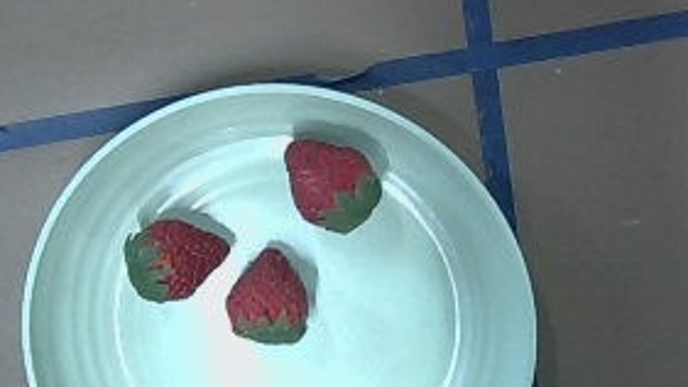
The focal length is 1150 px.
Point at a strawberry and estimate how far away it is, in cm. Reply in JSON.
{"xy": [334, 187], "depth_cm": 40.6}
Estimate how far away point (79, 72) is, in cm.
43.8
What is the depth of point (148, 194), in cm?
43.6
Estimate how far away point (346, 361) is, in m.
0.46
